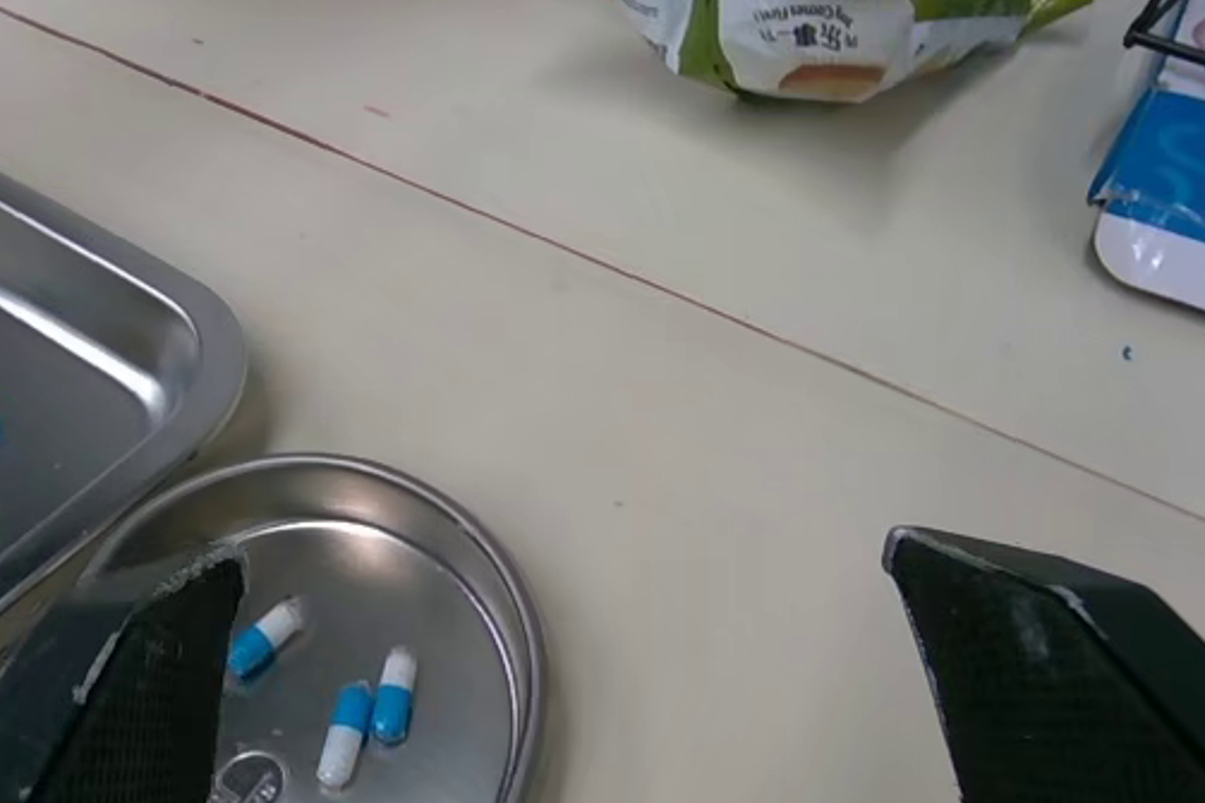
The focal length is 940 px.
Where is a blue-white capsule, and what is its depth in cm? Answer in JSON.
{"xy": [353, 708], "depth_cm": 20.1}
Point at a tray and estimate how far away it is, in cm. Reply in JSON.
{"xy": [109, 363], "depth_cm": 27.1}
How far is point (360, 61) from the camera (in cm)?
38.2
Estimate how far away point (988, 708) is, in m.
0.084
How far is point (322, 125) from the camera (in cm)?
35.0
